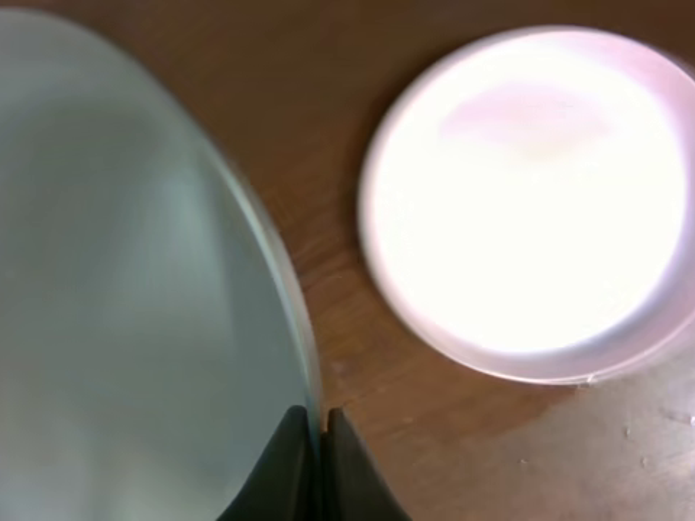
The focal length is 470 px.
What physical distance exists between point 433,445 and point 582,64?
0.231 m

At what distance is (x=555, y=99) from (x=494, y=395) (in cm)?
17.1

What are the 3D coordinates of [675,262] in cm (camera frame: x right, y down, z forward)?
(17.5, 0.1, 26.1)

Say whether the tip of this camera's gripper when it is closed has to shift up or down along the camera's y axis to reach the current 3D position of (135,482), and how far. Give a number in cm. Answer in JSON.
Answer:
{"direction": "down", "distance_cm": 2.7}

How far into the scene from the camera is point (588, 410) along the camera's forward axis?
0.889ft

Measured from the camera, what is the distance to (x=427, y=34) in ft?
0.920

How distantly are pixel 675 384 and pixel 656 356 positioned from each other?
0.056ft

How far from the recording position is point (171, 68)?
308mm

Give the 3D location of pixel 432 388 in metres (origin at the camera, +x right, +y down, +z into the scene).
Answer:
(0.050, 0.076, 0.285)

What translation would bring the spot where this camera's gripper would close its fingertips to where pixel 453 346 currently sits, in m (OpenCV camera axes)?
(0.069, 0.016, 0.186)

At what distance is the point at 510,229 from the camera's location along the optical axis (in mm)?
274

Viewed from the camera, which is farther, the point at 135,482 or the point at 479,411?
the point at 479,411

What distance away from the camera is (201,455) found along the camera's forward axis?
0.119 metres

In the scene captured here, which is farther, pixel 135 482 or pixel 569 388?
pixel 569 388

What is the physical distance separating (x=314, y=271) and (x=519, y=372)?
0.133 m

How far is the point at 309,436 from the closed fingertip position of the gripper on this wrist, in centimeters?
1.4

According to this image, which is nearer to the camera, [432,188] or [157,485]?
[157,485]

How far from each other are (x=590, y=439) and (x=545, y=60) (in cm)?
21.2

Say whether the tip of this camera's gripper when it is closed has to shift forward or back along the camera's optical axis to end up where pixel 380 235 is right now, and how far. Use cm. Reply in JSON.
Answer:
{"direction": "forward", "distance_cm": 18.9}

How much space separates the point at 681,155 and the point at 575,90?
0.064 metres

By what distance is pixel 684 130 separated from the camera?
256 mm

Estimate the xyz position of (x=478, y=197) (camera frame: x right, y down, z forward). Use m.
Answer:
(0.075, -0.036, 0.277)

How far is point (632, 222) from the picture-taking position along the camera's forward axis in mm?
264

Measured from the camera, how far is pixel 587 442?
0.891 feet

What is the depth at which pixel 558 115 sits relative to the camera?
0.267 m
